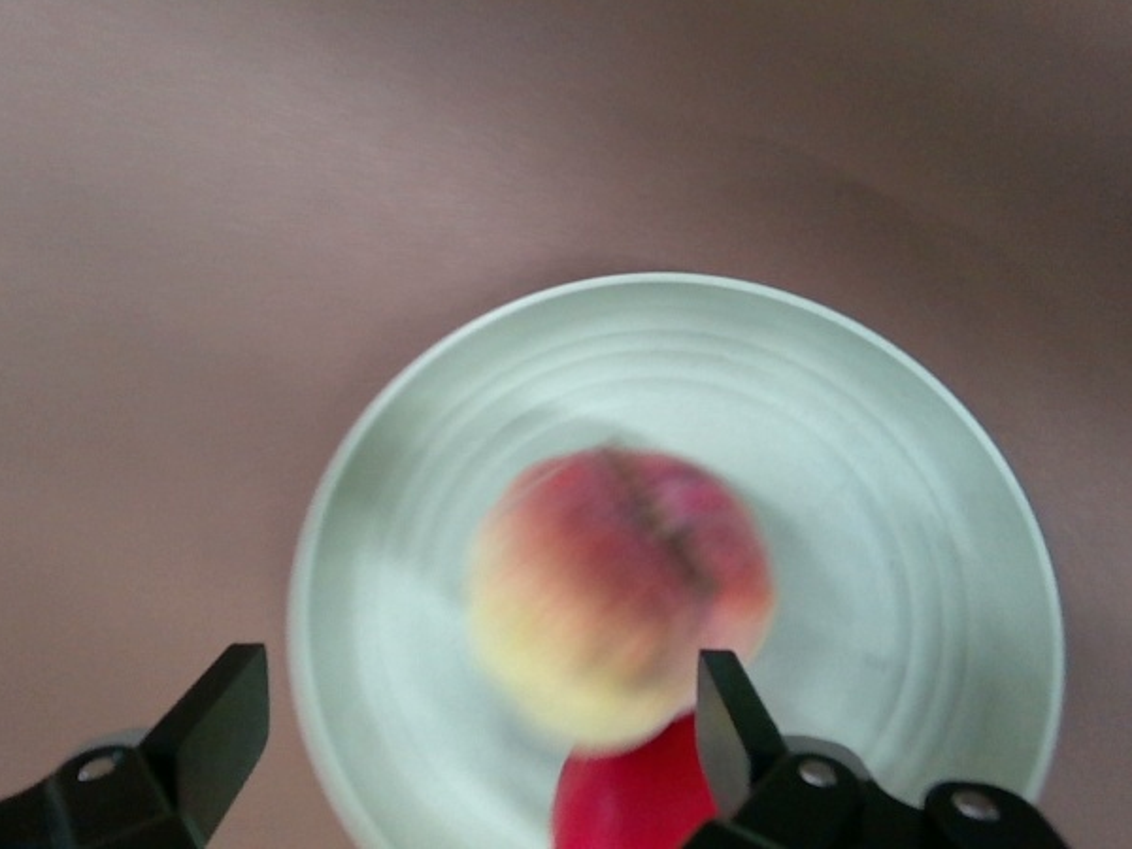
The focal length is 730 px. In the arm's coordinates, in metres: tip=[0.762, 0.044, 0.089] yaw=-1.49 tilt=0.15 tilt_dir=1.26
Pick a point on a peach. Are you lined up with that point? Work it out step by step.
Peach: pixel (621, 561)
Spot straight below the gripper: (509, 621)
Gap right in the image ≈ 0.029 m
Gap up in the image ≈ 0.015 m
Image right, in the arm's axes = (cos(yaw), sin(yaw)) = (cos(-1.49), sin(-1.49)) = (0.081, -0.997)
Image up, in the arm's axes = (-sin(yaw), cos(yaw)) = (0.997, 0.081)
Move = gap right × image right + gap up × image up = 0.029 × (0.081, -0.997) + 0.015 × (0.997, 0.081) = (0.017, -0.028) m
New position = tip + move = (0.762, 0.044) + (0.017, -0.028) = (0.779, 0.016) m
Length of the move = √(0.017² + (-0.028)²) = 0.033 m
Lined up (within 0.02 m)? 0.033 ≥ 0.02, so no
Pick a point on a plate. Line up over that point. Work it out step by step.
Plate: pixel (915, 646)
Spot straight below the gripper: (509, 621)
Gap right in the image ≈ 0.121 m
Gap up in the image ≈ -0.026 m
Image right, in the arm's axes = (cos(yaw), sin(yaw)) = (cos(-1.49), sin(-1.49)) = (0.081, -0.997)
Image up, in the arm's axes = (-sin(yaw), cos(yaw)) = (0.997, 0.081)
Move = gap right × image right + gap up × image up = 0.121 × (0.081, -0.997) + (-0.026) × (0.997, 0.081) = (-0.016, -0.123) m
New position = tip + move = (0.762, 0.044) + (-0.016, -0.123) = (0.746, -0.079) m
Length of the move = √((-0.016)² + (-0.123)²) = 0.124 m
Lined up already (within 0.02 m)? 0.124 ≥ 0.02, so no
